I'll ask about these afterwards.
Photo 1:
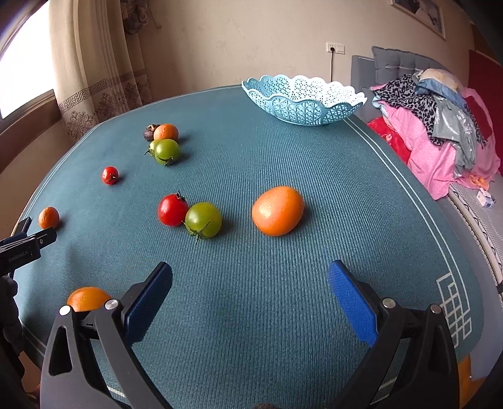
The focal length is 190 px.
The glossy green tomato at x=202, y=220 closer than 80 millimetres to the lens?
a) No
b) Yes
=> a
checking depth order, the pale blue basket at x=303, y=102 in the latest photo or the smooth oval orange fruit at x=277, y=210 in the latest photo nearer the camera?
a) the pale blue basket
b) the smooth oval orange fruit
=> b
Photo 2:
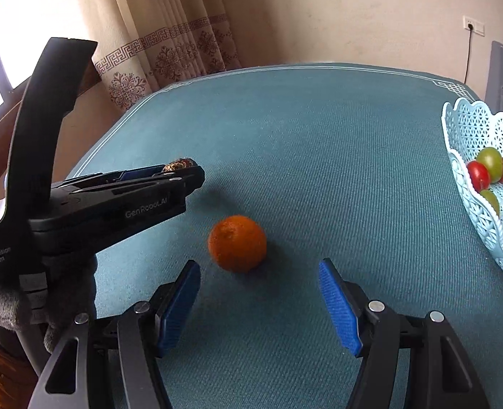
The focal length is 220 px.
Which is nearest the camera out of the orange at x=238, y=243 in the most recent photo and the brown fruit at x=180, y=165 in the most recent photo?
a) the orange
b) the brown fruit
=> a
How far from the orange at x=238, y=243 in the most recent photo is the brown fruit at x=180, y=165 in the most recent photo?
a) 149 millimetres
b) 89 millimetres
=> b
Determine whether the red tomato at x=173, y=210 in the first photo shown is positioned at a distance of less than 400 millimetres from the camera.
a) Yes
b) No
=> a
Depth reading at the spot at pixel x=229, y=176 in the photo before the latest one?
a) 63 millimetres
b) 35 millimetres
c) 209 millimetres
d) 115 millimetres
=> c
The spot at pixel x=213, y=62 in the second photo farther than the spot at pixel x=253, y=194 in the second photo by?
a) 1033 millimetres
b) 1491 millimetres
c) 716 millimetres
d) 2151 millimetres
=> c
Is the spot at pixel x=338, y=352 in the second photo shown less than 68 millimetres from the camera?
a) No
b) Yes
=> a
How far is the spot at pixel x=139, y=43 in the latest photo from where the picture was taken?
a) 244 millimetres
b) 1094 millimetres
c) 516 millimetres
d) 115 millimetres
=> c
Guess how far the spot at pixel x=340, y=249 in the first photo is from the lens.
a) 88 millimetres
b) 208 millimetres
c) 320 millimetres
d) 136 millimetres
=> d
